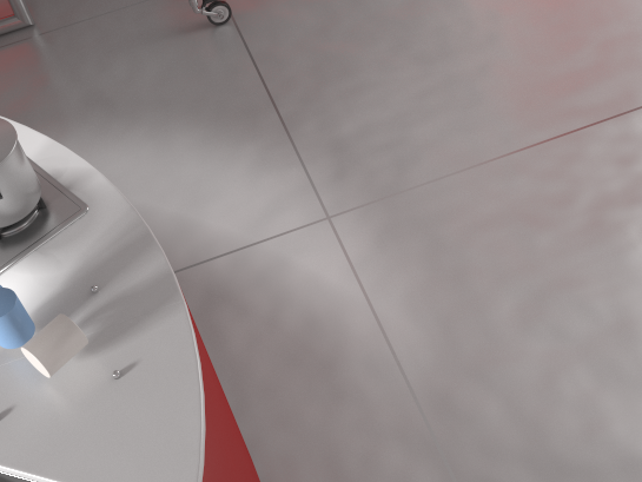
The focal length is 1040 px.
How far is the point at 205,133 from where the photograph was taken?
382 centimetres

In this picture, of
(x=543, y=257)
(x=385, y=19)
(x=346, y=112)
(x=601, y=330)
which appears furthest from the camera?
(x=385, y=19)

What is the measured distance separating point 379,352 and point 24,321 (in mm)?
1249

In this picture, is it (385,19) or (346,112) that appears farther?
(385,19)

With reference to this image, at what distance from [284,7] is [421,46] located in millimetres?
630

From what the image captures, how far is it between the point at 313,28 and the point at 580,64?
1.04 m

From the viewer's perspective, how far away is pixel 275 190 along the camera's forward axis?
3.57m

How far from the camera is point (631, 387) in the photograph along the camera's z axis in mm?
2853

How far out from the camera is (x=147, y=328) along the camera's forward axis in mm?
2116

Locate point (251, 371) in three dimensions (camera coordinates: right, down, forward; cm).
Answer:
(-21, 39, 309)

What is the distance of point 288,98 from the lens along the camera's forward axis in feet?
12.7

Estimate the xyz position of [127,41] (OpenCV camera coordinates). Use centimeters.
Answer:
(-77, -79, 425)

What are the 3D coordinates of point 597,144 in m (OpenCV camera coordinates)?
(0.93, -0.32, 3.49)

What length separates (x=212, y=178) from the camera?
3.66m

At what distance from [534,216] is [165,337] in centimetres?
160

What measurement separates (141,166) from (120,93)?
43cm

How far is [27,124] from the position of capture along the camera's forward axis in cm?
401

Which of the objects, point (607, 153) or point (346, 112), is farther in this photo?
point (346, 112)

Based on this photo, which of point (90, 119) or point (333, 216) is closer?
point (333, 216)

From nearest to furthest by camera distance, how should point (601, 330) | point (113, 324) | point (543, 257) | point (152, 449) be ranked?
point (152, 449), point (113, 324), point (601, 330), point (543, 257)

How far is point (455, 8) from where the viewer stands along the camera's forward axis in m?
4.08

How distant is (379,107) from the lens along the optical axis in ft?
12.4

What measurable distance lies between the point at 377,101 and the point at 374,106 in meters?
0.03
